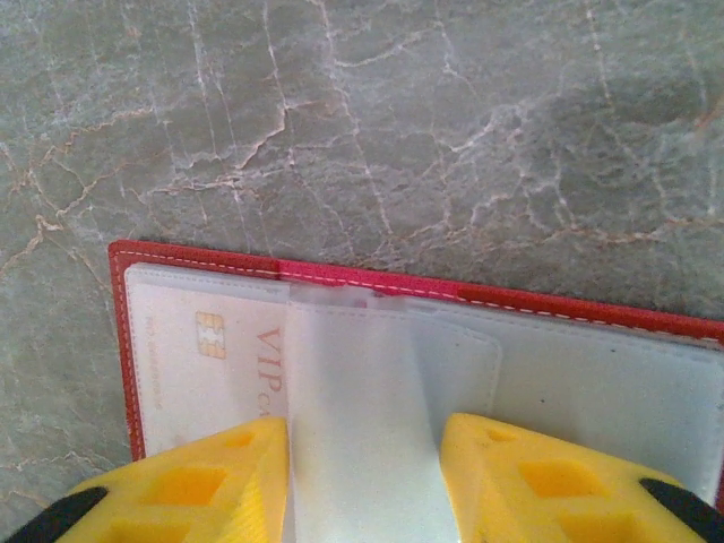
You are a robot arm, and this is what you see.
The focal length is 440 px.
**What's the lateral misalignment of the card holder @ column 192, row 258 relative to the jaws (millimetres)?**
left by 46 millimetres

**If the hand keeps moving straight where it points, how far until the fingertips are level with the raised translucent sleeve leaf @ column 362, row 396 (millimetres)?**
around 5 millimetres

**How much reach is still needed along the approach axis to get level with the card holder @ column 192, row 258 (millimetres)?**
around 37 millimetres

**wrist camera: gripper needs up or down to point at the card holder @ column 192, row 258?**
up

